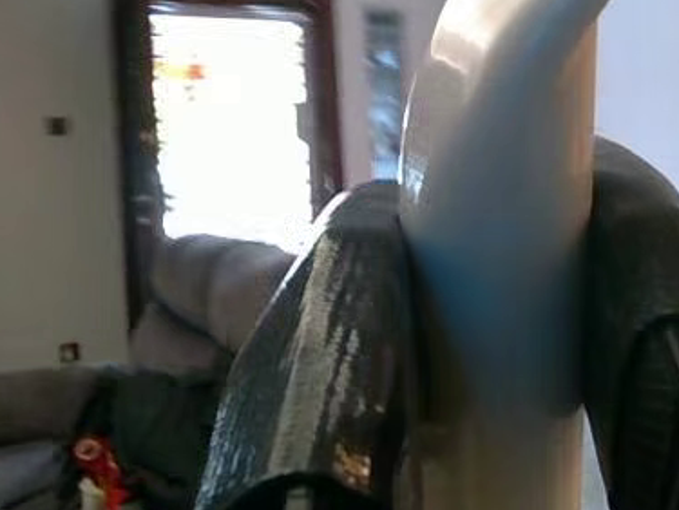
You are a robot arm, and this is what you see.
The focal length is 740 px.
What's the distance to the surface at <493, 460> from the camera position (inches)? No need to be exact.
3 in
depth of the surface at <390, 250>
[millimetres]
68 mm
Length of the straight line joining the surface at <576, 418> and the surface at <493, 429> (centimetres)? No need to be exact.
1 cm
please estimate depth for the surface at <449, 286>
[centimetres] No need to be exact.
7 cm
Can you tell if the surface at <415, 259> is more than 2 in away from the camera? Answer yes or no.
yes
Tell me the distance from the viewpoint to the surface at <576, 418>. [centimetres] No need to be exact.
9 cm
